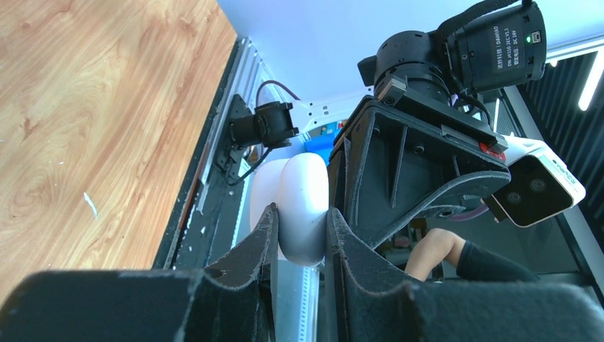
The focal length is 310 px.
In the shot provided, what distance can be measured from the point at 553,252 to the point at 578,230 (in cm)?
33.4

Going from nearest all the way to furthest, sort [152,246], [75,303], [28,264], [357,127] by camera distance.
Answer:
[75,303] < [357,127] < [28,264] < [152,246]

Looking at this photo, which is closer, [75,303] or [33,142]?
[75,303]

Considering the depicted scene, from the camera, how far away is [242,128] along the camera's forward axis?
2.053 feet

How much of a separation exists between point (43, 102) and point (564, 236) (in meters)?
4.332

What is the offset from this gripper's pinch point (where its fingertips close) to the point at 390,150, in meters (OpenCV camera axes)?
(0.049, -0.031, 0.026)

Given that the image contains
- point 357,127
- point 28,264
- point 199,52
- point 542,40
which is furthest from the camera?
point 199,52

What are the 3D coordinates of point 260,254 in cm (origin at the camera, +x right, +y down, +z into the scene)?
(-1.4, 2.3, 8.9)

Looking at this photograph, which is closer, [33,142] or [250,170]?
[33,142]

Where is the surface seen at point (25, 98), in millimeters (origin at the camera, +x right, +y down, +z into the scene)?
(-288, -77, 312)

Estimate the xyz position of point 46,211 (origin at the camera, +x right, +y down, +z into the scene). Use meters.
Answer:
(-0.268, 0.039, 0.312)

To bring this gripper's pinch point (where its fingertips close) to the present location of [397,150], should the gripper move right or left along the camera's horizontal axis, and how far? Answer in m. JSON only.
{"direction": "right", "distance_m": 0.051}

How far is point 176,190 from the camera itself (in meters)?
0.483

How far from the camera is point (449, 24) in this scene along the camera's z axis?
0.240m

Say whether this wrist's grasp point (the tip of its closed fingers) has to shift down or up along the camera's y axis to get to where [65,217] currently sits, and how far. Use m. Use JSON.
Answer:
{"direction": "down", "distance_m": 0.029}

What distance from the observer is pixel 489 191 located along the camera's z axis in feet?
0.629

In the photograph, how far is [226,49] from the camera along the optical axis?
2.290 ft

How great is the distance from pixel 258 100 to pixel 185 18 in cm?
26.8

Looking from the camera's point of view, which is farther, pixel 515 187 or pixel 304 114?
pixel 304 114

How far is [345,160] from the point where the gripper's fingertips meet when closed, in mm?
40

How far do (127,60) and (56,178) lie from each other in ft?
0.664

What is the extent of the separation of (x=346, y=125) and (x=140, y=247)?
0.346 metres

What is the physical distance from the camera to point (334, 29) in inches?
30.51

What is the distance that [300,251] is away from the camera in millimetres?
132

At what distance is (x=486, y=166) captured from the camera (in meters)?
0.184

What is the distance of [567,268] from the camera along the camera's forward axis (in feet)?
10.394

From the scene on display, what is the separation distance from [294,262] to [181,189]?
40.8 centimetres
